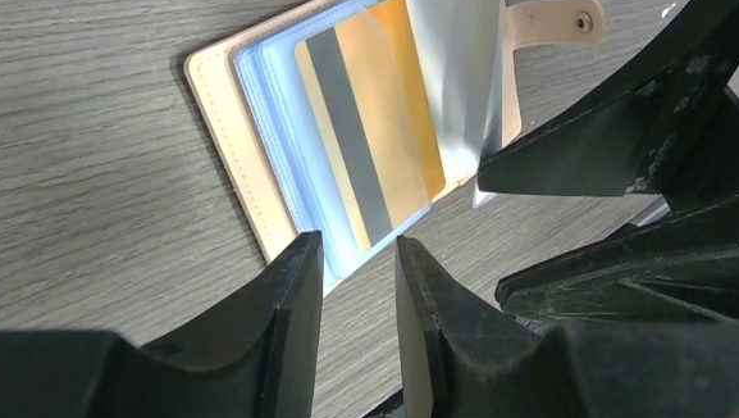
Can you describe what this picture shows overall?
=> An open beige wallet or card holder lies on a grey wood-grain surface, with a light blue layer and orange-yellow cards, one with a dark stripe, inside it. The dark fingers of a gripper reach in from the bottom edge, and other black pointed parts come in from the right.
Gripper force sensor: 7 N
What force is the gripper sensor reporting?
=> 7 N
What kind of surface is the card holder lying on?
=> It is lying on a grey surface with a wood grain pattern.
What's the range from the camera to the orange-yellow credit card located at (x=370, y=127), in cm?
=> Approx. 20.7 cm
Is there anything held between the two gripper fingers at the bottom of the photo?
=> No, nothing appears to be held.
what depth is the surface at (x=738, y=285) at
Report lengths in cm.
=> Approx. 16.1 cm
